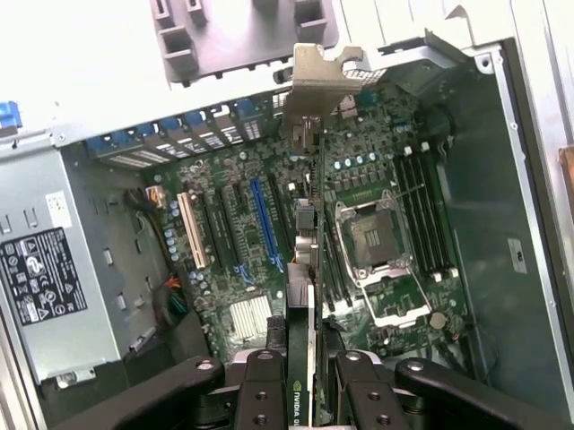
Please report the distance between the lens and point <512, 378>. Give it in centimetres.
Roughly 35.6 cm from the viewpoint.
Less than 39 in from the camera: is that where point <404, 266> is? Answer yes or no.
yes
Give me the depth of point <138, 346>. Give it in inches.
11.3 in, roughly.
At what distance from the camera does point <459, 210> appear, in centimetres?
Roughly 38.4 cm.
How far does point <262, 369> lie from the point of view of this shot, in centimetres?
Roughly 10.0 cm.
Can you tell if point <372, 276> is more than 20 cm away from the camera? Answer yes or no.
yes
